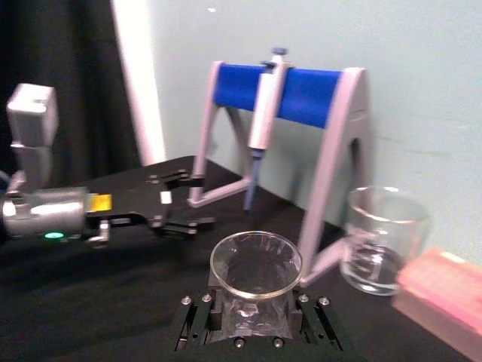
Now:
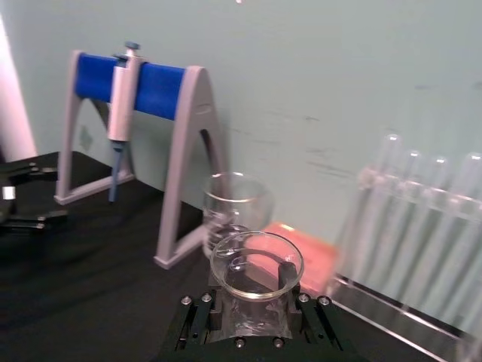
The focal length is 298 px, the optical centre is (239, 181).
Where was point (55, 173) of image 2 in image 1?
[202, 179]
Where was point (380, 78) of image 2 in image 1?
out of view
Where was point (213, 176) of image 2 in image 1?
[358, 189]
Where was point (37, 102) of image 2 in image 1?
[170, 111]
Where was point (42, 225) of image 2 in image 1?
[194, 231]
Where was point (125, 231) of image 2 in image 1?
hidden
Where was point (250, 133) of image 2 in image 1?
[405, 143]
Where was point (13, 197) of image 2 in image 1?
[169, 201]
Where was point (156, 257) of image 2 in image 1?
hidden
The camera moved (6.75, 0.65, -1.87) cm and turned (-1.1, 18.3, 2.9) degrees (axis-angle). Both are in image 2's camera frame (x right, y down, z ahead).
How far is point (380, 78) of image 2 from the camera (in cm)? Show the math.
Match in image 1: out of view, so can't triangulate
Depth ≈ 32.9 cm
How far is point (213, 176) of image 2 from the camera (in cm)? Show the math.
Match in image 1: (358, 189)
Lens distortion: small
With the camera's turn undone = (358, 189) rotated by (1.1, -18.3, -2.9) degrees = (257, 180)
Disparity in x = 257 - 213 = 44 px
Pixels from centre = 257 - 239 = 18 px
Depth = (focal length · move right - pixels from centre · move ahead) / disparity = (298 · 6.75 - 18 · (-1.87)) / 44 = (2011.5 - (-33.66)) / 44 = 2045.16 / 44 = 46.5 cm
